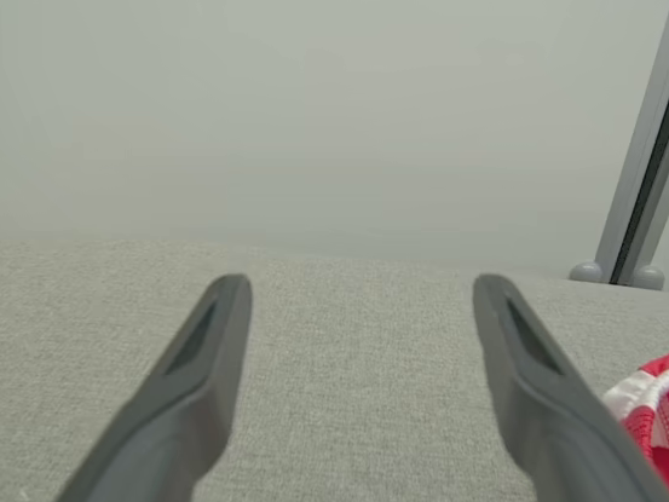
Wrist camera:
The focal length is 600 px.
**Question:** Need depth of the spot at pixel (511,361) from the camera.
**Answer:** About 0.080 meters.

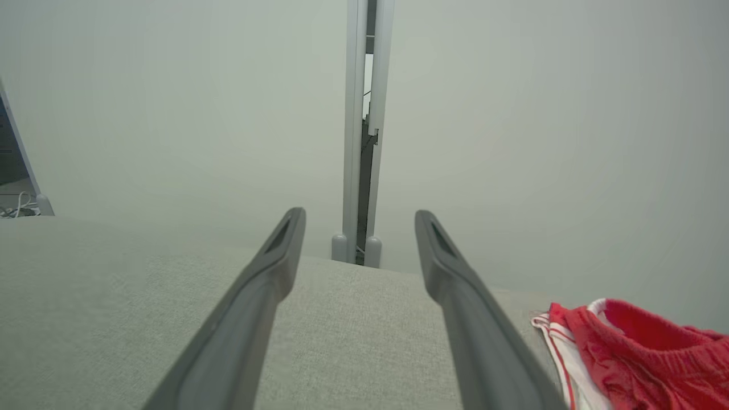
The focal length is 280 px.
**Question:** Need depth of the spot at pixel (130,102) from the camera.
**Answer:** About 0.672 meters.

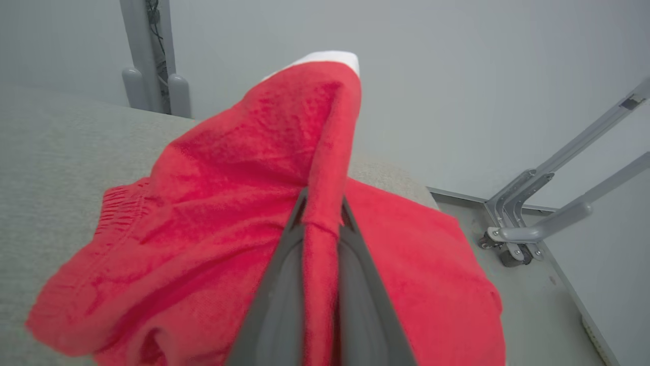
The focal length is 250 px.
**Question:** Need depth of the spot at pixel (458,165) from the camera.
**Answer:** About 0.725 meters.

